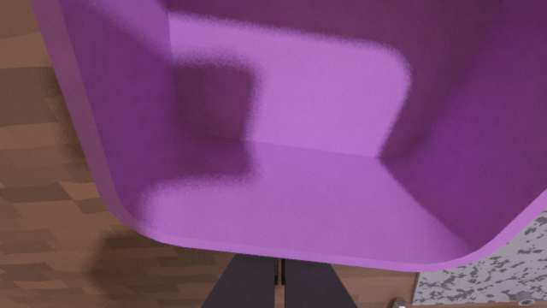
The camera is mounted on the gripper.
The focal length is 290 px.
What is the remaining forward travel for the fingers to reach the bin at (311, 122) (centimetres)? Approximately 2.8 centimetres
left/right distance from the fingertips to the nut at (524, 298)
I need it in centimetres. 16.9 centimetres right
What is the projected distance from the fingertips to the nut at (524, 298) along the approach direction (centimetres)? Approximately 2.5 centimetres
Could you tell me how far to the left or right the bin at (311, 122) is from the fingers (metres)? 0.012 metres right
